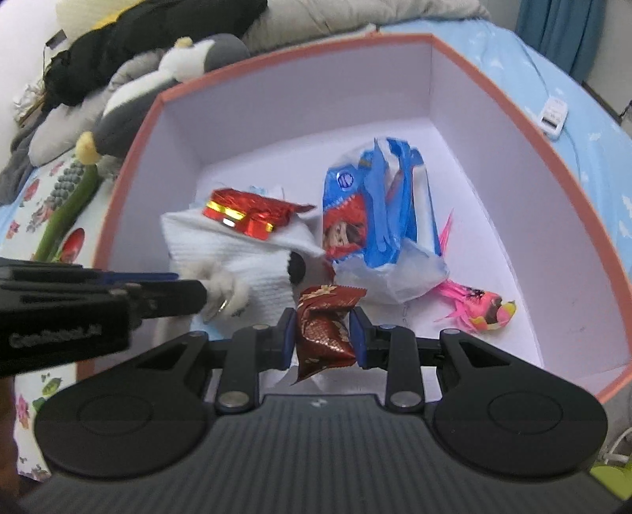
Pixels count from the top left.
Query: Not the pixel distance, the real one: how far is the surface at (x=224, y=191) from the surface at (x=370, y=82)?
Result: 21cm
Query: What's the distance from my viewpoint to the surface at (x=143, y=54)?
Result: 43cm
Query: Work out which of the surface at (x=224, y=191) and the surface at (x=335, y=481) is closer to the camera.
Result: the surface at (x=335, y=481)
Query: Camera-wise, the surface at (x=320, y=16) or the surface at (x=70, y=223), which is closer?
Result: the surface at (x=70, y=223)
Query: Order the surface at (x=501, y=453) and the surface at (x=370, y=82) by distance to the camera: which is closest?
Result: the surface at (x=501, y=453)
Query: Estimate how far the surface at (x=335, y=481) lies from the surface at (x=70, y=223) in the physical scene.
Result: 54cm
